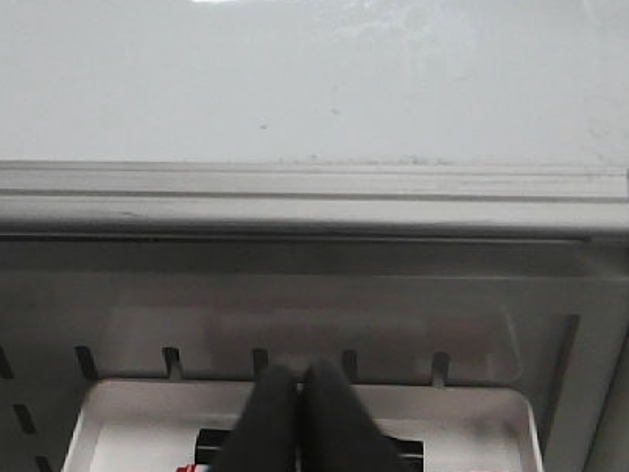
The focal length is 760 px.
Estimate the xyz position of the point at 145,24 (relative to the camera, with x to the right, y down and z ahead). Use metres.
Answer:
(-0.053, -0.066, 0.237)

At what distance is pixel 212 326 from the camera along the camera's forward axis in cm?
33.8

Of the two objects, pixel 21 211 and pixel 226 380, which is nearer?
pixel 21 211

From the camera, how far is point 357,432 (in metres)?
0.09

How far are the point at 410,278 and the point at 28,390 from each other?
19.8 centimetres

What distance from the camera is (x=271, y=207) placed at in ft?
0.74

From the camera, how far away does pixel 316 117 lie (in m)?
0.23

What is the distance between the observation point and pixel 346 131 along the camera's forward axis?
0.23m

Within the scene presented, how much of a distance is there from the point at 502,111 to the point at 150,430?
22.3 cm

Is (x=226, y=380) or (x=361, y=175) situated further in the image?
(x=226, y=380)

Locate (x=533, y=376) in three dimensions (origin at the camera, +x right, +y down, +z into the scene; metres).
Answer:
(0.097, 0.062, 0.343)

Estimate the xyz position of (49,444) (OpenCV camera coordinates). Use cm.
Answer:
(-13.5, 10.6, 39.3)

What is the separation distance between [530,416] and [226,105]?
7.91 inches

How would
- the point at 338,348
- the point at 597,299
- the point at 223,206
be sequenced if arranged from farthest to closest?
the point at 338,348, the point at 597,299, the point at 223,206

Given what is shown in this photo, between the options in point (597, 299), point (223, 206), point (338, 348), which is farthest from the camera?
point (338, 348)

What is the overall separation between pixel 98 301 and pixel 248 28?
142 mm

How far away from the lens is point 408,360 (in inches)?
13.57

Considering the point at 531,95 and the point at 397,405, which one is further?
the point at 397,405

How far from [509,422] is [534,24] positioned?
19.0 cm

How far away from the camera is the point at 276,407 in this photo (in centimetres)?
9.8

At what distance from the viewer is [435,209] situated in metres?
0.23

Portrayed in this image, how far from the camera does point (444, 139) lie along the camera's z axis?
22.9 cm

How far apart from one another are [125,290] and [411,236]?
0.434 feet
